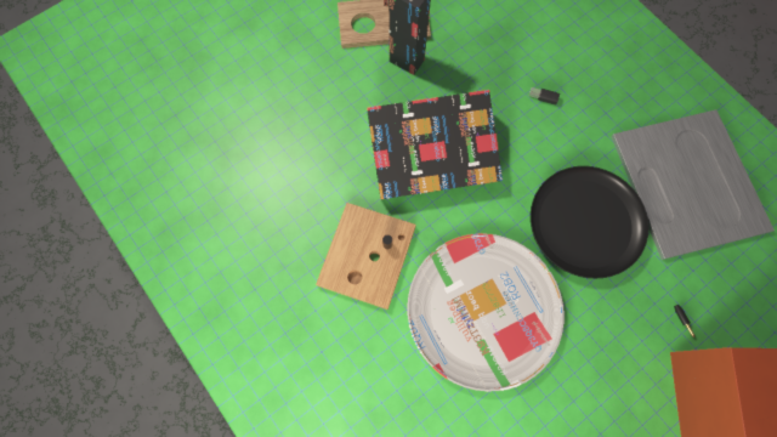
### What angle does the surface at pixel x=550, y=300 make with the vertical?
around 69 deg

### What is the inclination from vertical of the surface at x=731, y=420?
around 0 deg

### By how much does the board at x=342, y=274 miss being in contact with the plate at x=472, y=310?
around 0.019 m

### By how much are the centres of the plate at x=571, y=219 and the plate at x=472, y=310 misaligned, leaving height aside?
around 0.193 m

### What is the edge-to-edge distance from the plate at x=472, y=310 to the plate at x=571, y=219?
around 0.008 m

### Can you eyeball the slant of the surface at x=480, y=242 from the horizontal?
around 24 deg

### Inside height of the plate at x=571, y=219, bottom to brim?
around 0.015 m

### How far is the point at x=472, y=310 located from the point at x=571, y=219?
around 0.193 m

